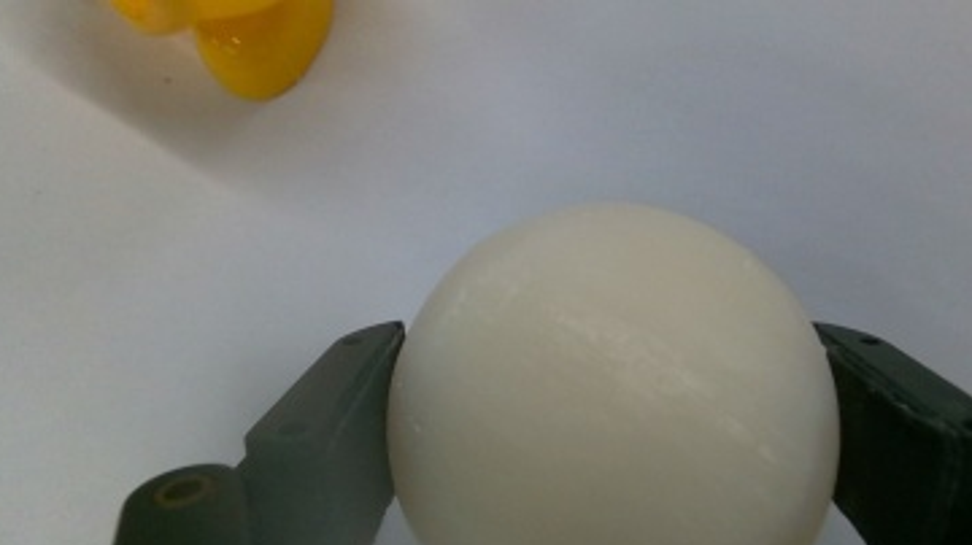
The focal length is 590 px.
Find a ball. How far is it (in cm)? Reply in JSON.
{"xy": [614, 422], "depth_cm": 7.1}
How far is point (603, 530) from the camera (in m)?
0.071
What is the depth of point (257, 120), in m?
0.162
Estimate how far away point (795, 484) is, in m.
0.074
